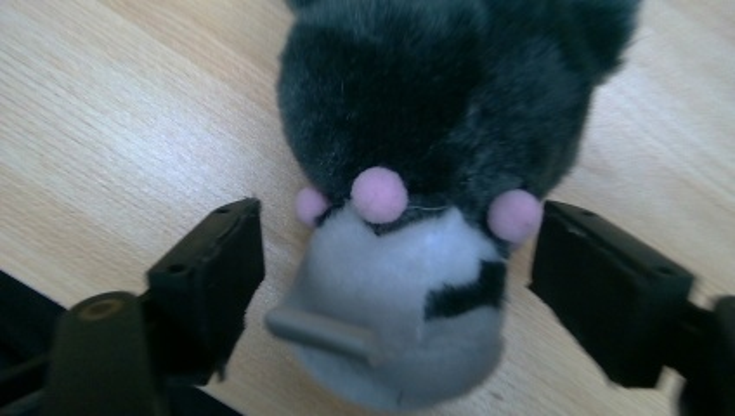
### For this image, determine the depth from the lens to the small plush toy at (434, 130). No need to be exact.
6 cm

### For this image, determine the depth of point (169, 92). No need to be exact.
12 cm

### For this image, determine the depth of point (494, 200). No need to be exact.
7 cm

